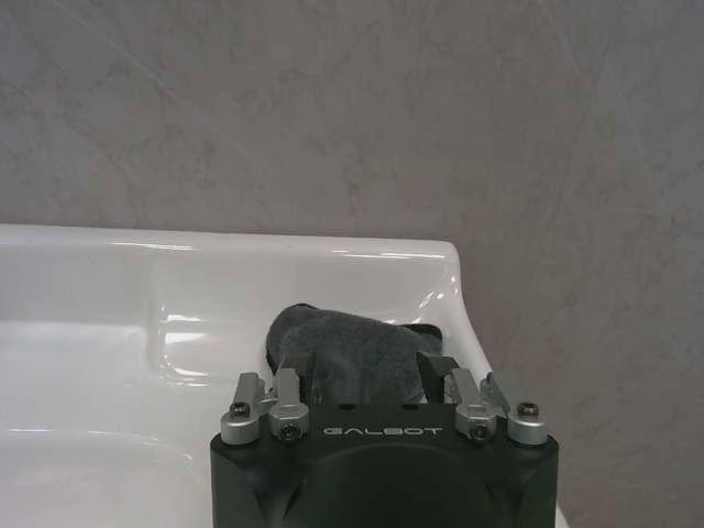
Checking: how far is point (557,119) from my camera right now?
A: 6.0in
B: 11.1in
B: 11.1in
Which is nearest the camera out of point (297,224) and point (75,508)?
A: point (297,224)
B: point (75,508)
B: point (75,508)
What distance separates point (653,28) from point (75,508)?
A: 10.2in
B: 16.8in
B: 16.8in
Depth estimate for point (552,57), please.
A: 14.7in
B: 10.4in
C: 20.7in
D: 29.3in
B: 10.4in
I'd like the distance from the camera to point (653,28).
A: 6.8in
B: 4.5in
C: 10.2in
D: 3.0in
C: 10.2in
I need to know if point (255,290) is closer than 7.4in to the camera.
A: No
B: Yes
A: No
the depth at point (587,123)?
A: 11.3in
B: 6.6in
A: 11.3in
